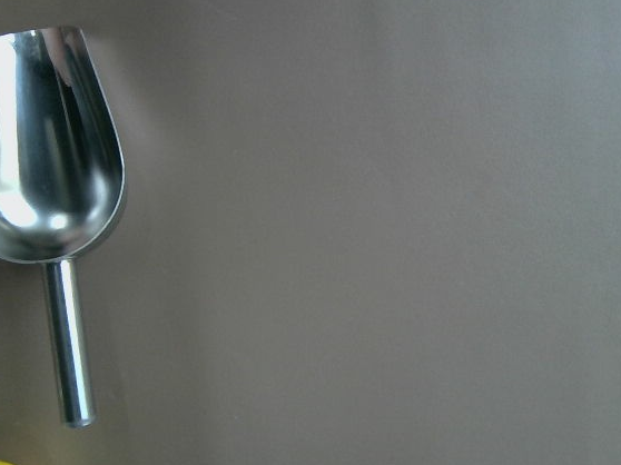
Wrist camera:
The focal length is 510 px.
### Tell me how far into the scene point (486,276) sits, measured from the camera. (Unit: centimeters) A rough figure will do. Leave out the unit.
35

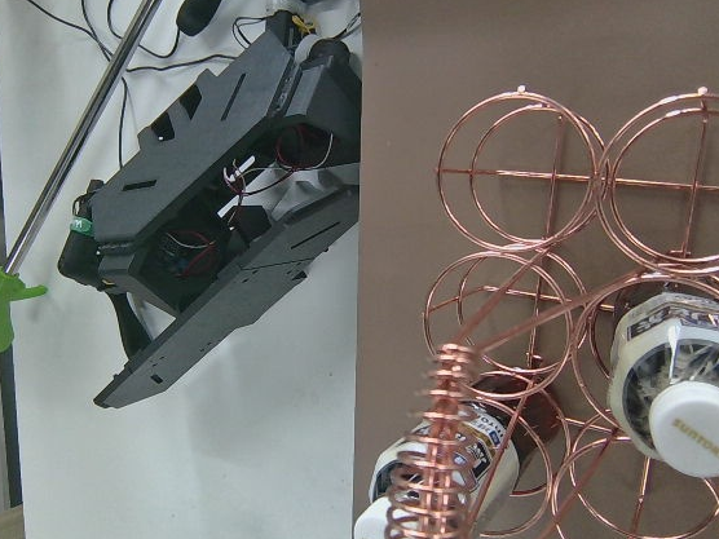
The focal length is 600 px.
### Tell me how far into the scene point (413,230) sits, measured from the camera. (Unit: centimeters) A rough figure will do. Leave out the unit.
48

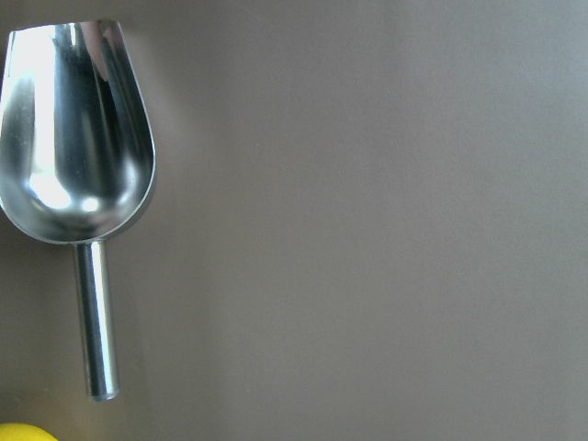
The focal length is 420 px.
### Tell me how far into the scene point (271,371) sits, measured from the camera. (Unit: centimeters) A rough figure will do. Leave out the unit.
31

